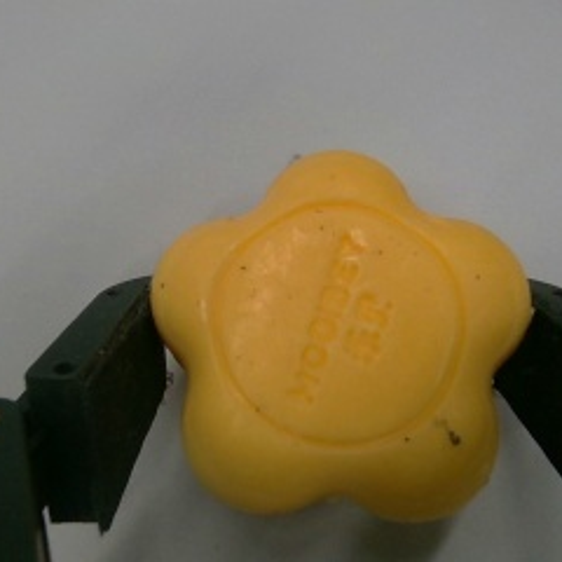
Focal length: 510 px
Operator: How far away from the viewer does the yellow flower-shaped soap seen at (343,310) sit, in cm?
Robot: 7.3 centimetres
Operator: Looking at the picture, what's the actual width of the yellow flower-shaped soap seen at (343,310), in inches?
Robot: 2.1 inches
